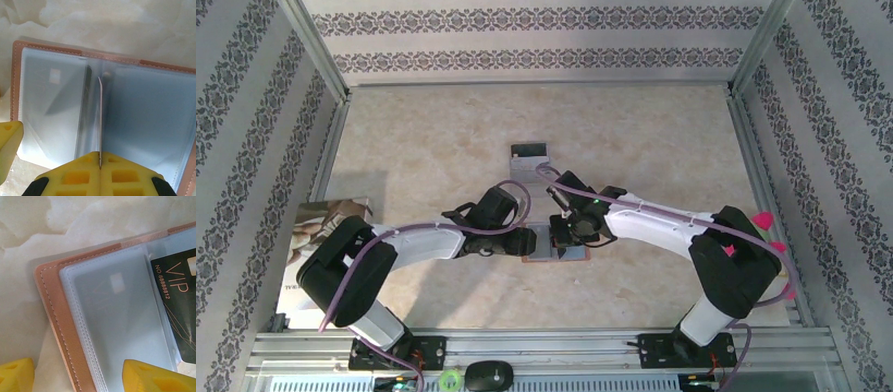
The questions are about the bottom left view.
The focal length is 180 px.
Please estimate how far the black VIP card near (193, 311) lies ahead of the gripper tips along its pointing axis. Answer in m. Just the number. 0.022
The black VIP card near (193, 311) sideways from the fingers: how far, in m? 0.069 right
